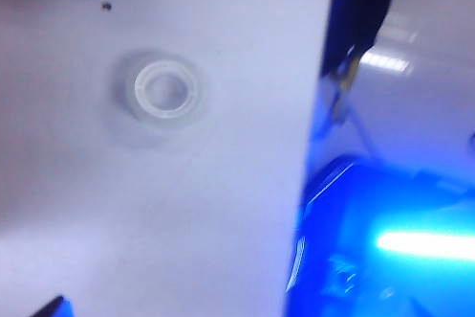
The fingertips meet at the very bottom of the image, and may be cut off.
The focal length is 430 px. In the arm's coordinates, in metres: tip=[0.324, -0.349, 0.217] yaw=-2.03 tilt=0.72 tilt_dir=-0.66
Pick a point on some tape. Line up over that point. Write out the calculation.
Tape: at (161, 89)
Going straight down, the gripper lands at: (210, 247)
Offset right in the picture: about -0.037 m
Offset up in the picture: about 0.098 m
Picture right, in the arm's axes = (cos(yaw), sin(yaw)) = (cos(-2.03), sin(-2.03)) = (-0.443, -0.896)
Picture up, in the arm's axes = (-sin(yaw), cos(yaw)) = (0.896, -0.443)
Move = offset right * picture right + offset up * picture up = -0.037 * (-0.443, -0.896) + 0.098 * (0.896, -0.443) = (0.104, -0.010) m
Target = tip + move = (0.324, -0.349) + (0.104, -0.010) = (0.428, -0.359) m
Distance to move = sqrt(0.104^2 + (-0.010)^2) = 0.104 m
Already lined up (within 0.02 m)? 0.104 >= 0.02, so no
